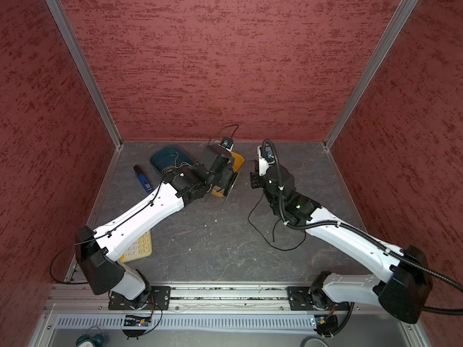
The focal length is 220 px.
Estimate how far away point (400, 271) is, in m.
0.405
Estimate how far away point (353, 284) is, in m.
0.552
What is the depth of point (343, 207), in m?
0.997
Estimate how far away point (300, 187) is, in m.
1.059
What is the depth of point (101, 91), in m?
1.036
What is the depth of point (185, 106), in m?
1.085
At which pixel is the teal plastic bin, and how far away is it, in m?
(166, 158), 1.149 m
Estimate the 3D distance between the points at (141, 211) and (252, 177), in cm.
35.9
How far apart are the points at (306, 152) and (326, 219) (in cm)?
75.2
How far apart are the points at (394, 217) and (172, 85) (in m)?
1.036
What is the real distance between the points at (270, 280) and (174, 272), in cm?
35.4
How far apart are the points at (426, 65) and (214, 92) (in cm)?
74.5
